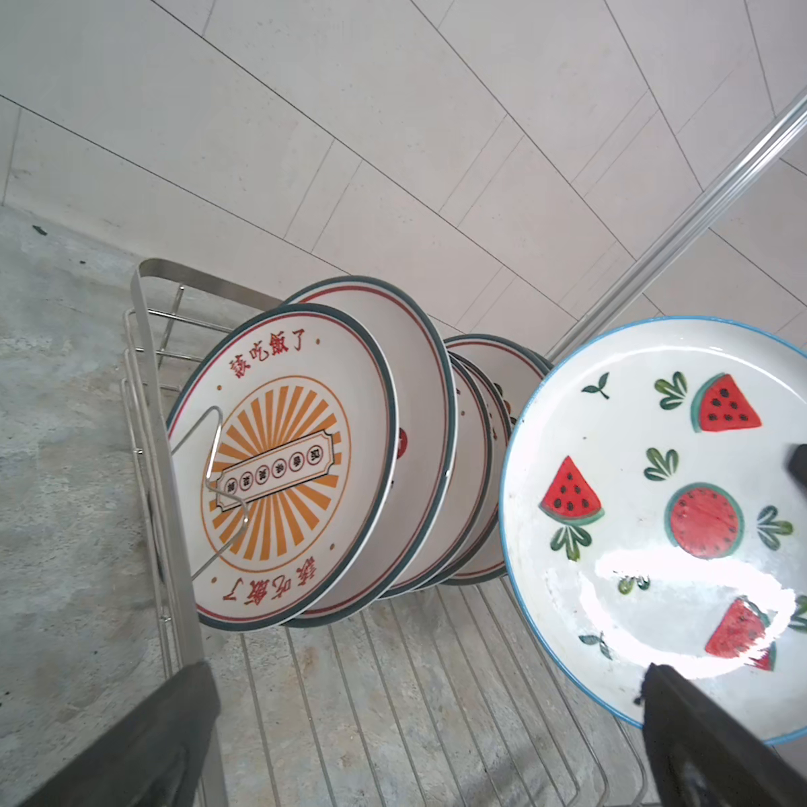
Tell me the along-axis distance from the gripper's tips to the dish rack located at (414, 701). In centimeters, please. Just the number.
15.8
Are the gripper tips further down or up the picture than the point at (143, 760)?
up
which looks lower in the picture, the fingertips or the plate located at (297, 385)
the fingertips
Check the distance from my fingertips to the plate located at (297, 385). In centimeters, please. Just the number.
21.8
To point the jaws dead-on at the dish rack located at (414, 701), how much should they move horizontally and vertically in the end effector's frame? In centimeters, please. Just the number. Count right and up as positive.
(-0.6, -23.8)
